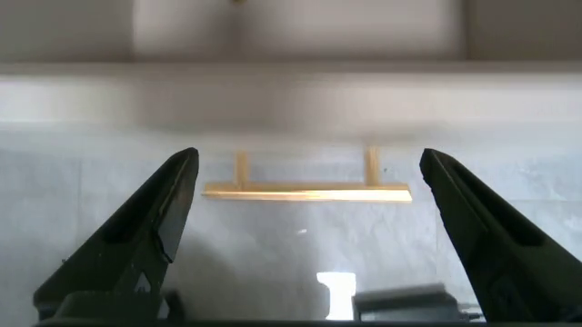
How far away from the viewer does pixel [216, 217] sit? (in cm) Leave out the unit.
=> 32.0
what is distance of pixel [344, 216] to the camera
(in cm) Leave out the unit.
=> 29.6
Tell me the distance from the viewpoint to pixel [396, 215]. (in cm) Leave out the unit.
=> 29.8
Could you estimate how far pixel [288, 219] is from the camera? (in cm) Leave out the unit.
=> 30.6
Q: distance between pixel [344, 216] and pixel [288, 219]? (in cm) Leave out the unit.
=> 5.6
Report the depth value at pixel [341, 213]. (in cm) Leave out the unit.
=> 29.7
Please estimate how far pixel [341, 213] lies from pixel [313, 222]. (in cm) Leave out the unit.
=> 3.0
Depth reading at pixel [313, 222]? (in cm) Leave out the unit.
=> 30.4
